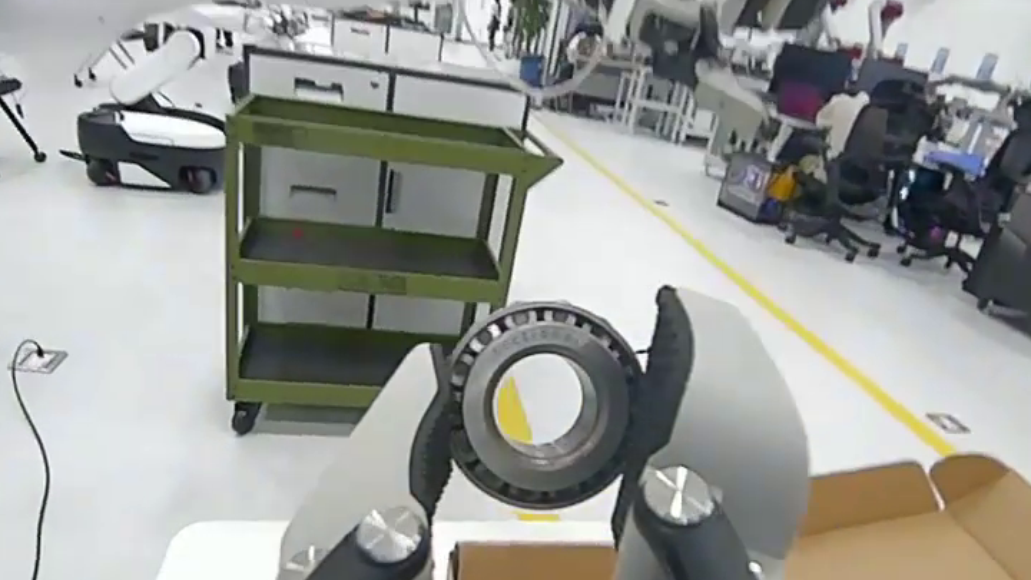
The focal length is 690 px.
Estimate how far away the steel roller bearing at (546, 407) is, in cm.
12.5
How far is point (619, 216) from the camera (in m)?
3.819
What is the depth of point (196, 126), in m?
3.240
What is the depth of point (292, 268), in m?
1.531
